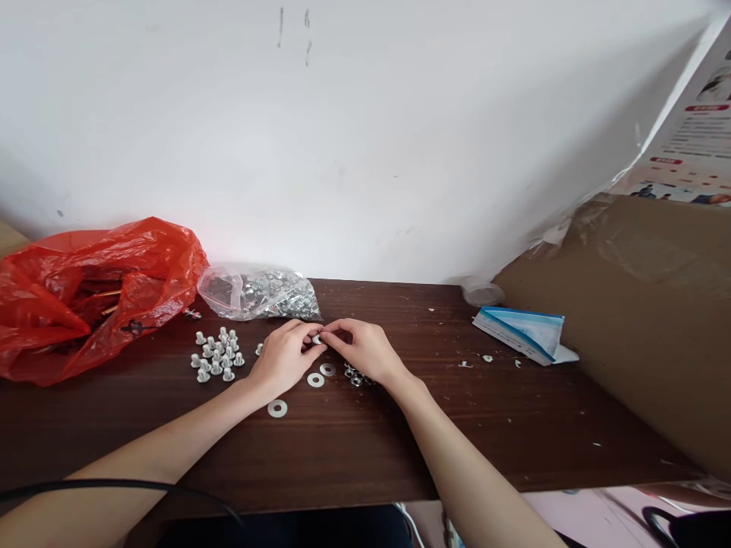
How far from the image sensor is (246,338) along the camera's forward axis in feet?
1.06

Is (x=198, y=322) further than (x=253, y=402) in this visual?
Yes

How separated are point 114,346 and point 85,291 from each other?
0.610 feet

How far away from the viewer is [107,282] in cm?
31.4

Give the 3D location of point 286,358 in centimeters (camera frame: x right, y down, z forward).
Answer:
(-8.7, 12.5, 25.7)

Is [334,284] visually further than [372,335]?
Yes

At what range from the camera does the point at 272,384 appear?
0.24 m

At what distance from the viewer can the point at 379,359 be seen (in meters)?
0.29

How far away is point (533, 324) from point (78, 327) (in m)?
0.66

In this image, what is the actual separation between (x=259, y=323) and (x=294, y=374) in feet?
0.45

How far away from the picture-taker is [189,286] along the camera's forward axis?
10.87 inches

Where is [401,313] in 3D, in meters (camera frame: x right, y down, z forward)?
(0.059, 0.096, 0.481)

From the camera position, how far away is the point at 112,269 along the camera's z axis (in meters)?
0.34

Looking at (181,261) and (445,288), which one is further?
(445,288)

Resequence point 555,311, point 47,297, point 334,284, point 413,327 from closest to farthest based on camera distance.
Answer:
point 47,297 → point 413,327 → point 334,284 → point 555,311

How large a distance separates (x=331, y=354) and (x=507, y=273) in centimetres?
46.1

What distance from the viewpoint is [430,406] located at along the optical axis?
265 millimetres

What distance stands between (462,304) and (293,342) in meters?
0.40

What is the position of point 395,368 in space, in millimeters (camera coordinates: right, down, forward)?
(29, 138, 285)

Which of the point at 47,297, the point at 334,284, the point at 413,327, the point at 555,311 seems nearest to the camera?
the point at 47,297

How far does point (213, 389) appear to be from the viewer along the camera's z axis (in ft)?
0.84

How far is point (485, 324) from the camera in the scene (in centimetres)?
49.6

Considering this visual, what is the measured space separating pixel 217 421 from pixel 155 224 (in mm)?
306
